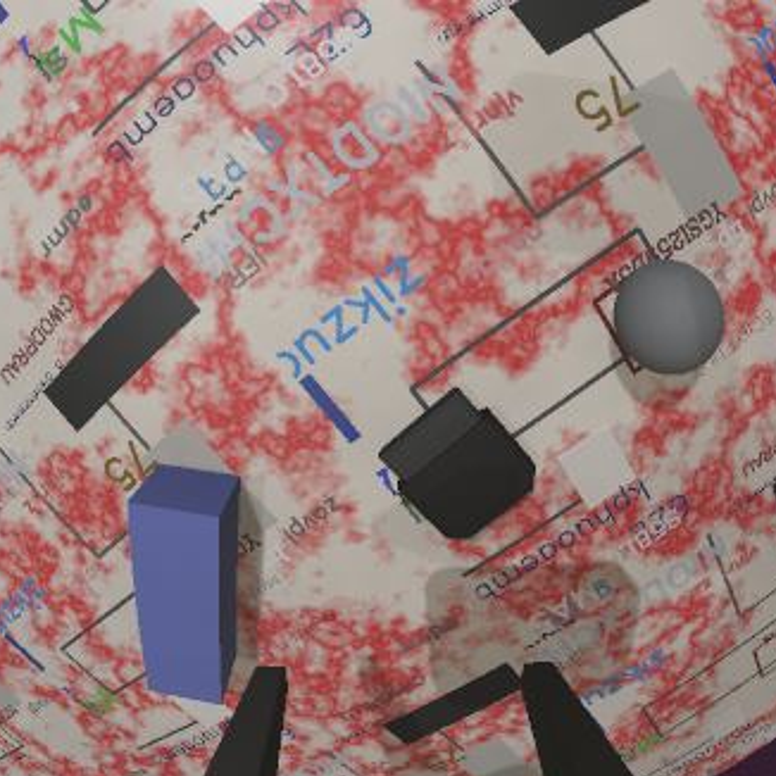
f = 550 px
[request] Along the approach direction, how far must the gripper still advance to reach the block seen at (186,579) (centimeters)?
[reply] 4.7
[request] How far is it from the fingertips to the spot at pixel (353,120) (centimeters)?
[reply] 15.3
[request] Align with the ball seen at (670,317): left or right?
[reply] right
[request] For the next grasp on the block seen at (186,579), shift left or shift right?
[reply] left
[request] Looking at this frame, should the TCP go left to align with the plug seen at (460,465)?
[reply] no
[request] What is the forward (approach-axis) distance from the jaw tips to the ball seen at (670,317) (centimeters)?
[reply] 3.6
